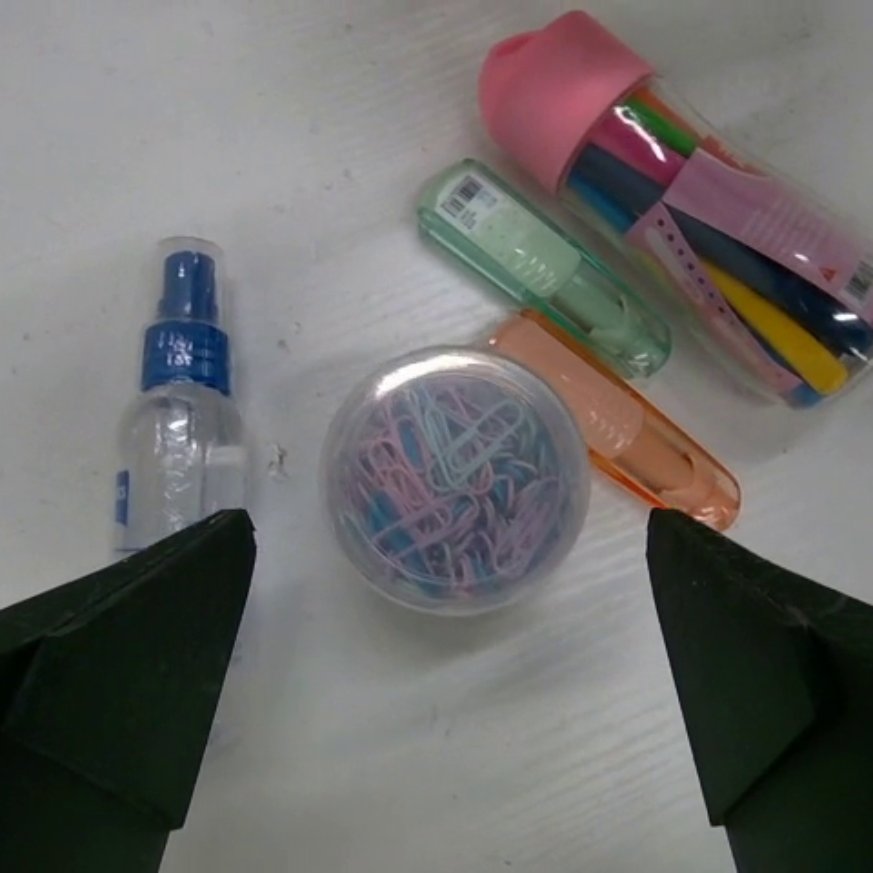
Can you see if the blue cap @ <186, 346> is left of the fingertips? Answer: yes
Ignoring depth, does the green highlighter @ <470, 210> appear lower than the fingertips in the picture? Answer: no
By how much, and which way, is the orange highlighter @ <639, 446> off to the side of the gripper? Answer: 0.052 metres right
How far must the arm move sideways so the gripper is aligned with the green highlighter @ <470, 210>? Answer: 0.005 metres right
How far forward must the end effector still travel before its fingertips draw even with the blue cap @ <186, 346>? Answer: 0.055 metres
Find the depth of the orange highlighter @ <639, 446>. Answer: 0.198 metres
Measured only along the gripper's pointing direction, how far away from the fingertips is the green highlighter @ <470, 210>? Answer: 0.100 metres
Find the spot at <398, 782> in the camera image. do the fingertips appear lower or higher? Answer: higher
